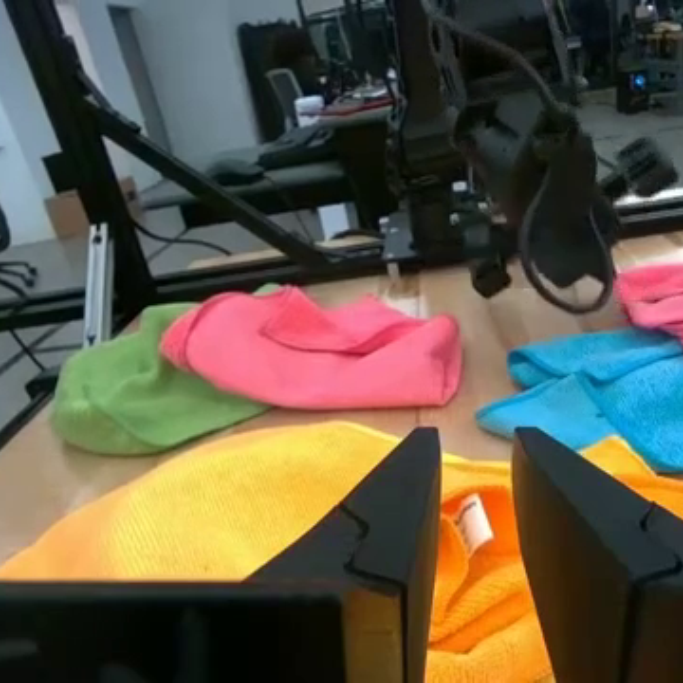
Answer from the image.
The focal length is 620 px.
Physically, the pink towel at (289, 353) is about 0.230 meters in length.
The nearer to the camera, of the cloth at (613, 382) and the pink towel at (289, 353), is the cloth.
The white tag at (475, 528) is at a depth of 0.254 meters.
